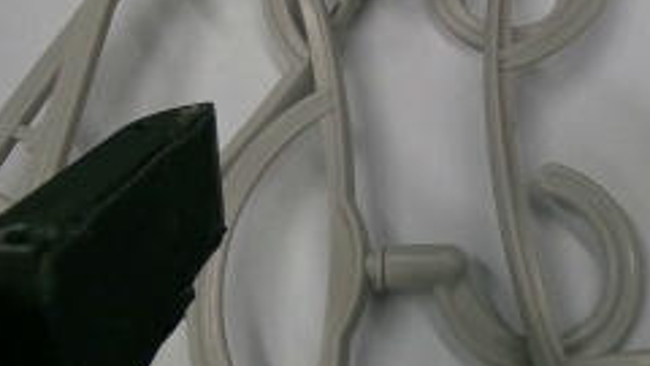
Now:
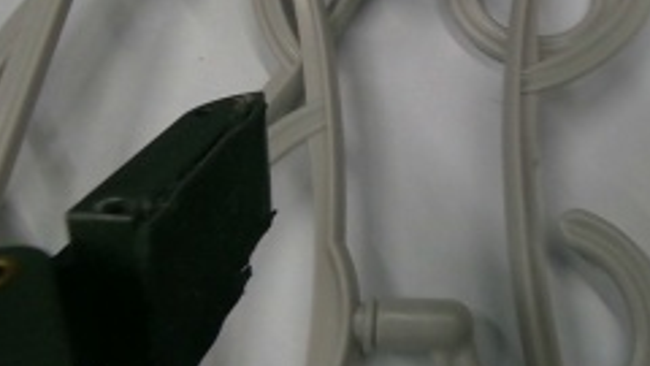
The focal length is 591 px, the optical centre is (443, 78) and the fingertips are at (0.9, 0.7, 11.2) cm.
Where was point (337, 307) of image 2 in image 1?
[351, 254]
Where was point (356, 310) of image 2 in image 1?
[367, 256]
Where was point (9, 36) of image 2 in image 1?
[61, 47]
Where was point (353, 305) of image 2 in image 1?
[364, 251]
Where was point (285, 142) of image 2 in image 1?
[301, 122]
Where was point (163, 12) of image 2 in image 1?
[186, 29]
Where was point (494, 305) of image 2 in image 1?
[485, 246]
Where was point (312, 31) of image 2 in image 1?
[318, 31]
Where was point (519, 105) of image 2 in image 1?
[497, 81]
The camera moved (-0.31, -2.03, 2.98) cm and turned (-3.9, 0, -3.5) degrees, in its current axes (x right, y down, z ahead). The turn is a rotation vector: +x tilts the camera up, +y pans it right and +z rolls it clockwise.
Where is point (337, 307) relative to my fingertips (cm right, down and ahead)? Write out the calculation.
Match in image 1: (351, 254)
Lens distortion: small
Without the rotation = (351, 254) rotated by (3.9, 0, 3.5) degrees = (343, 205)
Disparity in y = 205 − 307 = -102 px
Pixels from centre = 205 − 78 = 127 px
Depth = (focal length × move down − pixels from centre × move ahead) / disparity = (591 × (-2.03) − 127 × 2.98) / (-102) = (-1199.73 − 378.46) / (-102) = -1578.19 / (-102) = 15.5 cm
Right of the camera = (x − centre x) × depth / focal length = (337 − 443) × 15.5 / 591 = -2.8 cm
Down from the camera = (y − centre y) × depth / focal length = (307 − 78) × 15.5 / 591 = 6.0 cm
Offset = (right, down, depth) − fingertips = (-2.8, 6.0, 15.5) − (0.9, 0.7, 11.2) = (-3.7, 5.3, 4.3) cm
Between the fingers? no
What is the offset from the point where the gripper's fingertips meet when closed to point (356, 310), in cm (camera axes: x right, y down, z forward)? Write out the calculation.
Match in image 1: (367, 256)
Lens distortion: small
Without the rotation = (367, 256) rotated by (3.9, 0, 3.5) degrees = (359, 208)
Disparity in y = 208 − 310 = -102 px
Pixels from centre = 208 − 78 = 130 px
Depth = (focal length × move down − pixels from centre × move ahead) / disparity = (591 × (-2.03) − 130 × 2.98) / (-102) = (-1199.73 − 387.4) / (-102) = -1587.13 / (-102) = 15.6 cm
Right of the camera = (x − centre x) × depth / focal length = (356 − 443) × 15.6 / 591 = -2.3 cm
Down from the camera = (y − centre y) × depth / focal length = (310 − 78) × 15.6 / 591 = 6.1 cm
Offset = (right, down, depth) − fingertips = (-2.3, 6.1, 15.6) − (0.9, 0.7, 11.2) = (-3.2, 5.4, 4.4) cm
Between the fingers? no
